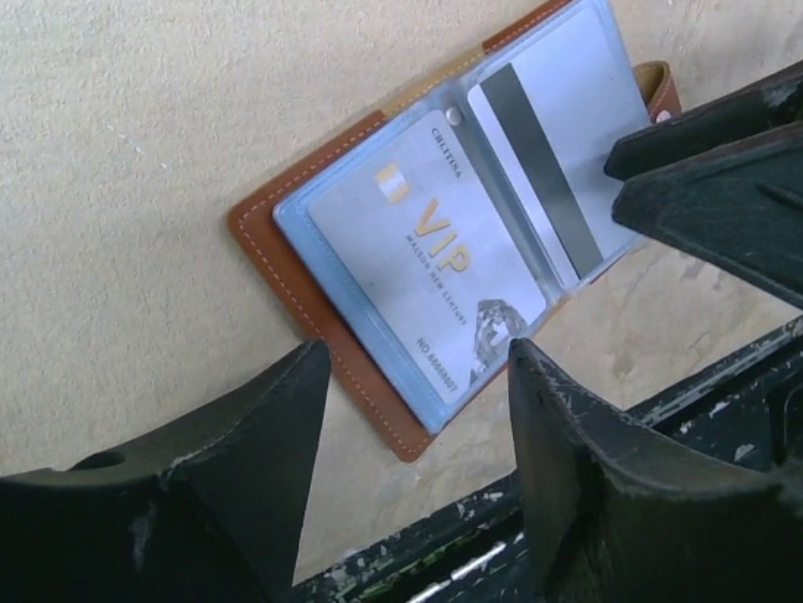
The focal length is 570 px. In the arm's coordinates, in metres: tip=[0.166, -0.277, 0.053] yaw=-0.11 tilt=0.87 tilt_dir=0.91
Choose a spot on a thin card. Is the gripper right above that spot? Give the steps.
Thin card: at (409, 220)
Spot straight below the gripper: (364, 325)
Offset right in the image ~ 0.015 m
Offset up in the image ~ 0.032 m
Image right, in the arm's axes = (cos(yaw), sin(yaw)) = (cos(-0.11), sin(-0.11)) = (0.994, -0.110)
Image up, in the arm's axes = (-sin(yaw), cos(yaw)) = (0.110, 0.994)
Move = offset right * image right + offset up * image up = 0.015 * (0.994, -0.110) + 0.032 * (0.110, 0.994) = (0.018, 0.030) m
New position = tip + move = (0.166, -0.277) + (0.018, 0.030) = (0.184, -0.247) m
Length of the move = sqrt(0.018**2 + 0.030**2) = 0.035 m
Lined up (within 0.02 m)? 0.035 >= 0.02, so no
